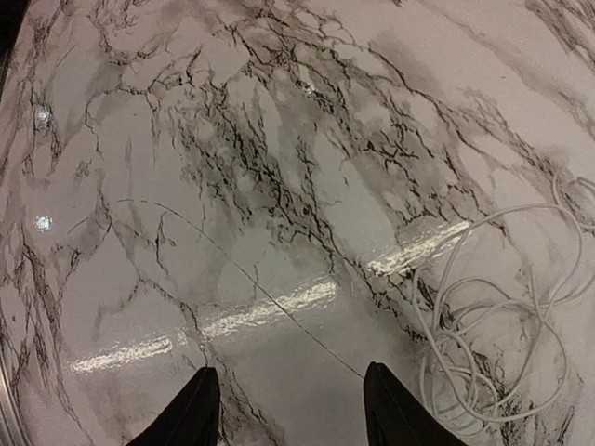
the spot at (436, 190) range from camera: 13.9 cm
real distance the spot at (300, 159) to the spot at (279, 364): 9.8 cm
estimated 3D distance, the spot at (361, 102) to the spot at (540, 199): 10.6 cm
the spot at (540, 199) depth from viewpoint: 12.7 cm
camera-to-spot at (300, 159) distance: 15.5 cm
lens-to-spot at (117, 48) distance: 20.8 cm
